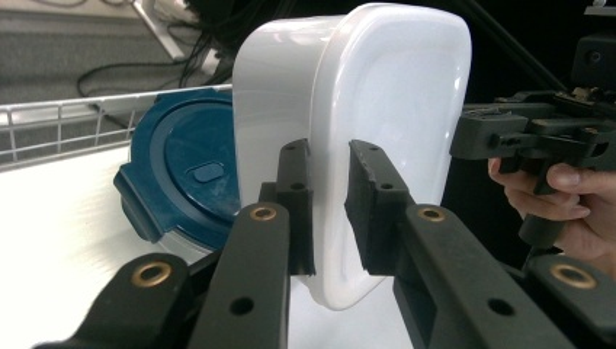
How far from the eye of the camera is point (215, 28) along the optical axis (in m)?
1.647

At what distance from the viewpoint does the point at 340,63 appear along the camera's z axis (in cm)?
10.9

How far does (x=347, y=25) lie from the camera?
0.371ft

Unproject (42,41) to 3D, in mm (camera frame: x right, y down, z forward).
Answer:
(-1320, -663, 1558)

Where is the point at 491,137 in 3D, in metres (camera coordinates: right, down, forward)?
(0.104, -0.021, 0.177)

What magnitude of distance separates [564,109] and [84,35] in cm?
218.5

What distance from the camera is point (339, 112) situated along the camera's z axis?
0.113m

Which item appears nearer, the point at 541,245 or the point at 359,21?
the point at 359,21

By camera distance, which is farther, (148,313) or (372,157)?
(372,157)

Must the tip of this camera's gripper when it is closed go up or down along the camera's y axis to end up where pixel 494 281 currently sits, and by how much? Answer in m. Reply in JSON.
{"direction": "down", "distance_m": 0.023}

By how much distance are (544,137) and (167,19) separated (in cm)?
226.4

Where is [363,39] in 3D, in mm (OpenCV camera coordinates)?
(20, -49, 113)

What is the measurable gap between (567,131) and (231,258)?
204mm

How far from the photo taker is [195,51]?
190.4 cm

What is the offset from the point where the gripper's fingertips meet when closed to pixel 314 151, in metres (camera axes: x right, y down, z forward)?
(-0.002, -0.004, 0.010)

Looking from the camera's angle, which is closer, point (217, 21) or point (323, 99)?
point (323, 99)

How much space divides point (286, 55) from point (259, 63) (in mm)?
18

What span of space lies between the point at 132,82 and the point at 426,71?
6.142 ft

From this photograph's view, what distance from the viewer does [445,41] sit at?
0.167 m

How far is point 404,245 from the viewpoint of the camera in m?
0.078

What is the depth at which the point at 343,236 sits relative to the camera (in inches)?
5.18

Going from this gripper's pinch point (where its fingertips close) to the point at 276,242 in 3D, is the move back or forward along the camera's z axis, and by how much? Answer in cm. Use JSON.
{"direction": "back", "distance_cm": 4.2}

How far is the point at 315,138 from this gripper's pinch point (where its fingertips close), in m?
0.012

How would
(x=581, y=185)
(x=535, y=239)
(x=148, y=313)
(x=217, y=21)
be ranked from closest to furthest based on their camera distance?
(x=148, y=313) < (x=581, y=185) < (x=535, y=239) < (x=217, y=21)

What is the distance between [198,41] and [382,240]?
6.960 feet

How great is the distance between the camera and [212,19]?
1643mm

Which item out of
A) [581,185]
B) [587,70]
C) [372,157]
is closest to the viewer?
[372,157]
